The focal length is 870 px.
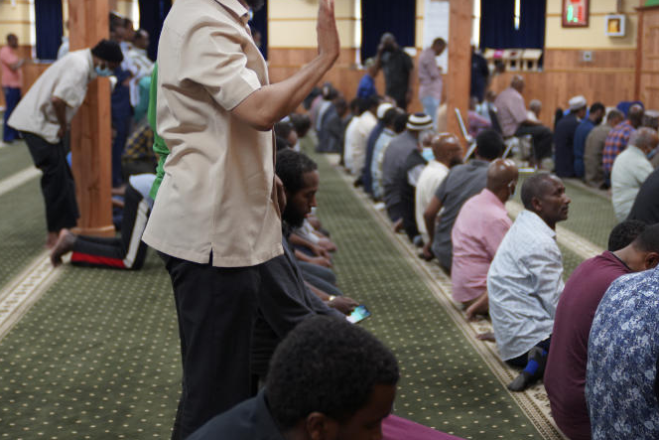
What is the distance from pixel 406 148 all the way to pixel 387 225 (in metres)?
0.74

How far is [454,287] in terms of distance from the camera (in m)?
4.60

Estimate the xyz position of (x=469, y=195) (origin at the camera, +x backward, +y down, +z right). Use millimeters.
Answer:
(-4991, -144, 813)

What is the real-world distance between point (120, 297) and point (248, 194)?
3.20 metres

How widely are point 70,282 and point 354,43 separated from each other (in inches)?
444

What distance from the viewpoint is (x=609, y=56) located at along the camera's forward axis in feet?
43.6

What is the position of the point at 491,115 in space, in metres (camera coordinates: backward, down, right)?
(-10.98, -1.33, 2.07)

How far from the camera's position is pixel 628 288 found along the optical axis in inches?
91.0

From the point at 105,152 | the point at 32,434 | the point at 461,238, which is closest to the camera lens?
the point at 32,434

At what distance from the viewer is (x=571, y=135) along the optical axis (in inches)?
372

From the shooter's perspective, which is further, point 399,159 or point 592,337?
point 399,159

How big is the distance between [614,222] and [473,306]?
295 centimetres

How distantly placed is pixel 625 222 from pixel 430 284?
224 centimetres

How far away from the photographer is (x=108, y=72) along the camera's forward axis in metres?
5.51

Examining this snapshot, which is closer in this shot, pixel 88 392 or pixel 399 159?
pixel 88 392

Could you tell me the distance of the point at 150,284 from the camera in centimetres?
509

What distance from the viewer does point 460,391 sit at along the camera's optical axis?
11.2 ft

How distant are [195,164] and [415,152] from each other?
4.59 metres

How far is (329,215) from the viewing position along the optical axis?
7441 millimetres

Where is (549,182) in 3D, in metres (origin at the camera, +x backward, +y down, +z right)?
(-3.50, -0.15, 0.89)

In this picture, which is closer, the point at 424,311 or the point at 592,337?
the point at 592,337

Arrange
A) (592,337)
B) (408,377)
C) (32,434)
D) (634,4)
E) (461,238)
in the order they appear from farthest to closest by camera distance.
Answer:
(634,4)
(461,238)
(408,377)
(32,434)
(592,337)

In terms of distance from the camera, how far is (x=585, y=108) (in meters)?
9.81
